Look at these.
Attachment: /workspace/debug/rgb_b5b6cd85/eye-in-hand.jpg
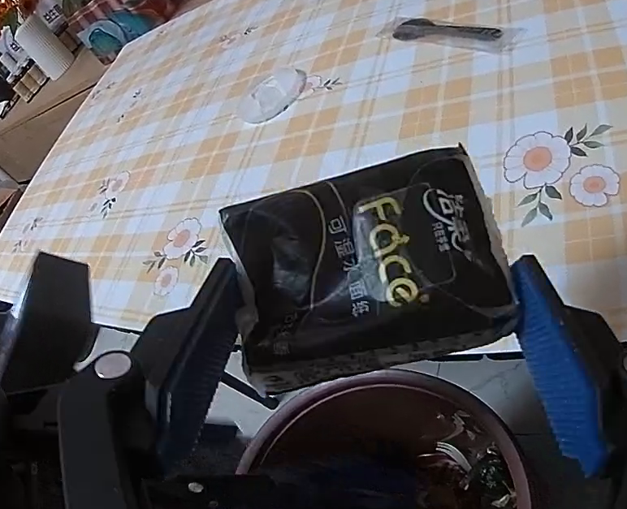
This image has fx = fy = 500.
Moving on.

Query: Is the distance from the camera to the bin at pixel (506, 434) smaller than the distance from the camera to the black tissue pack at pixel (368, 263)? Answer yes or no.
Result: no
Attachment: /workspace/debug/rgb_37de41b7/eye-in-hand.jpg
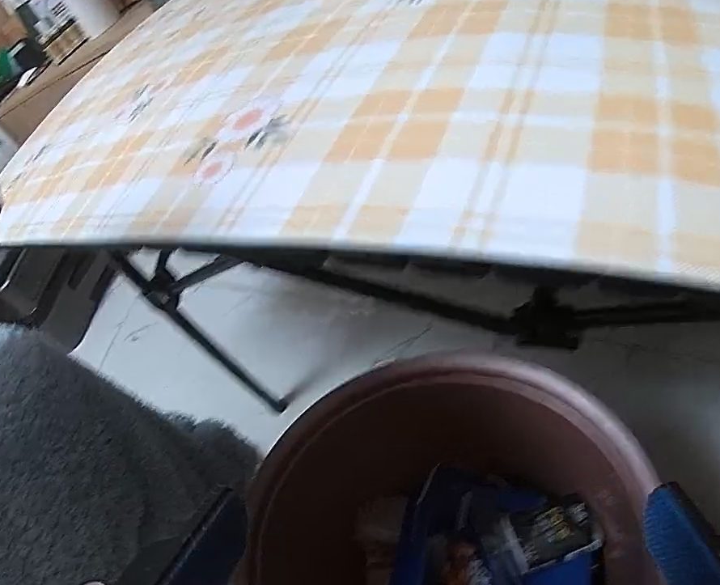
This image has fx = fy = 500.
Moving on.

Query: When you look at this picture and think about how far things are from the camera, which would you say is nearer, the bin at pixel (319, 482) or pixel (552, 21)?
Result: Of the bin at pixel (319, 482) and pixel (552, 21), the camera is closer to pixel (552, 21).
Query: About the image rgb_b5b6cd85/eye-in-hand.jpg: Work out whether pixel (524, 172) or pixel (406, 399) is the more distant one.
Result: Between pixel (524, 172) and pixel (406, 399), the object deeper in the scene is pixel (406, 399).
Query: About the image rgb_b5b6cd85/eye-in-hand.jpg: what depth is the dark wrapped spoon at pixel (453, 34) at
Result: Looking through the camera, the dark wrapped spoon at pixel (453, 34) is about 14 inches away.
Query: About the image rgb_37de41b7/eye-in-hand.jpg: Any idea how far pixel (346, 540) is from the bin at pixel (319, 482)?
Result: The distance of pixel (346, 540) from the bin at pixel (319, 482) is about 3 inches.
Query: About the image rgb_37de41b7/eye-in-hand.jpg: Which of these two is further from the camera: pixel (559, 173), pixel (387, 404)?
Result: Looking at pixel (559, 173) and pixel (387, 404), the one further back is pixel (387, 404).
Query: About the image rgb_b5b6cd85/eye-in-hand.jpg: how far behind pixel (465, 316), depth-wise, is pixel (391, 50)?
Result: Subtracting the depth of pixel (465, 316) from that of pixel (391, 50) gives 11 inches.
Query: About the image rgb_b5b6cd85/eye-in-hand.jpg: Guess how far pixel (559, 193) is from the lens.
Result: Pixel (559, 193) has a depth from the camera of 9 inches.
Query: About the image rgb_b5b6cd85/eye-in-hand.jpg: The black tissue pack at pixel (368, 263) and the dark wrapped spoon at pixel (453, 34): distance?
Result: As the crow flies, the black tissue pack at pixel (368, 263) to the dark wrapped spoon at pixel (453, 34) is 12 inches.
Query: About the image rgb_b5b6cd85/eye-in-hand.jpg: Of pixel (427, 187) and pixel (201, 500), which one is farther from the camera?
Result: Of pixel (201, 500) and pixel (427, 187), the one with the larger depth is pixel (201, 500).
